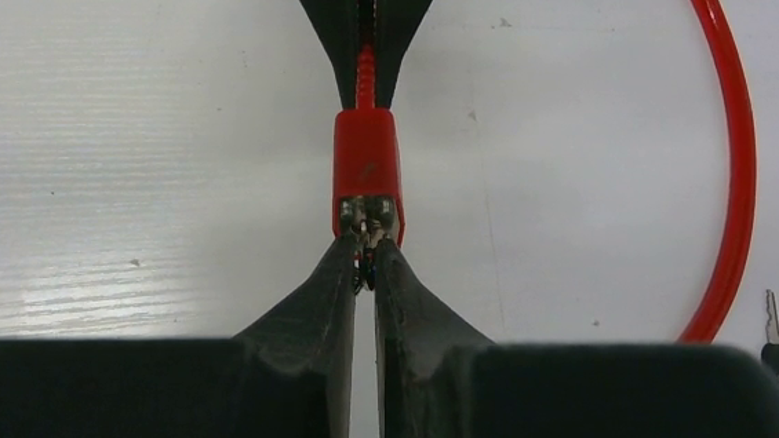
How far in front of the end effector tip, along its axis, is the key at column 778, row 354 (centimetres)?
4.3 centimetres
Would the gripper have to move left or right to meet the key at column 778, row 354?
Right
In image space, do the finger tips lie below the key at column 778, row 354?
No
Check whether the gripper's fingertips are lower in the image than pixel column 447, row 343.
No
